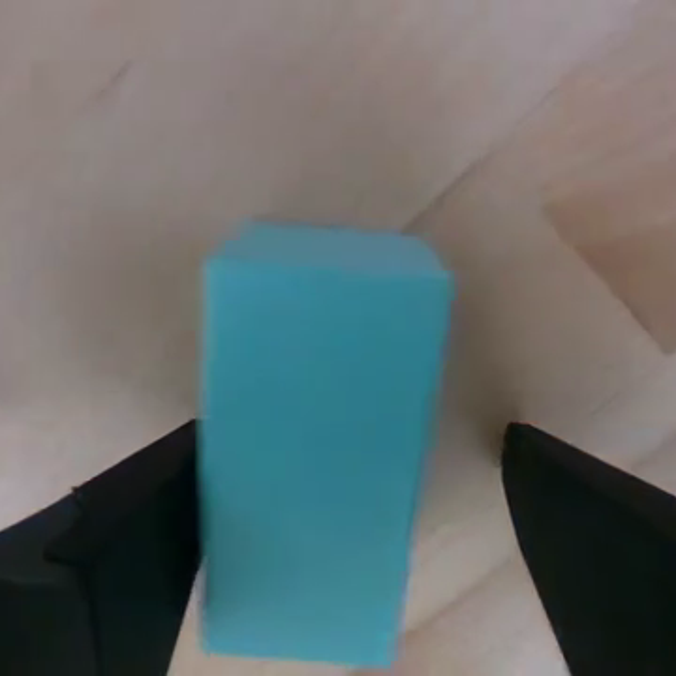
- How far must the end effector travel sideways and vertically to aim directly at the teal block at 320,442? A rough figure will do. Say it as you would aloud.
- Left: eight millimetres / up: sixteen millimetres.
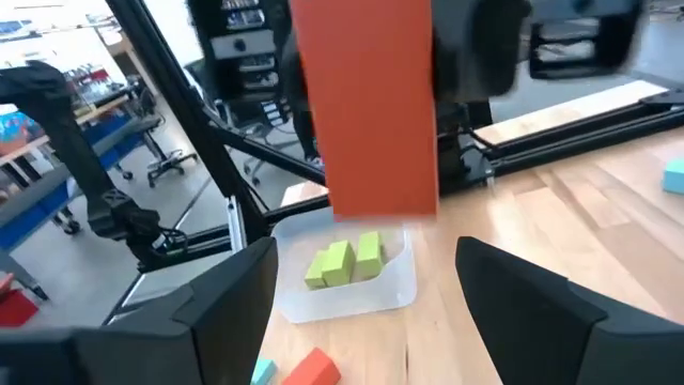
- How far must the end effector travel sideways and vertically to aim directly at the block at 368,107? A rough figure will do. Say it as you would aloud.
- Left: four millimetres / up: forty-five millimetres.
